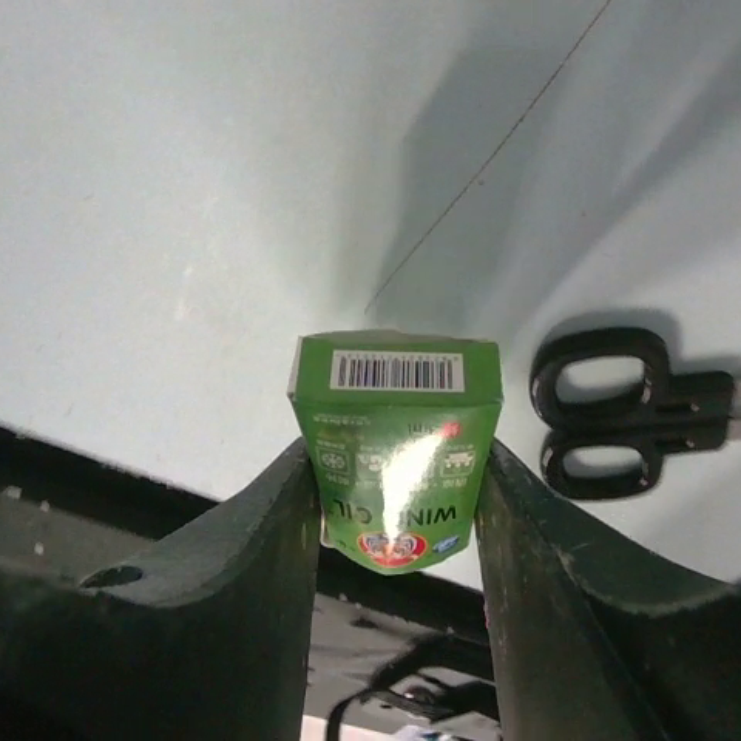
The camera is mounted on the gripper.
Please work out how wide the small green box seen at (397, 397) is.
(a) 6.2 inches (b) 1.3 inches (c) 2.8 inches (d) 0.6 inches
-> b
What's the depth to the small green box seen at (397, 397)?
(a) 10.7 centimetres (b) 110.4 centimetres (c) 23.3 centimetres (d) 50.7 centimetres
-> a
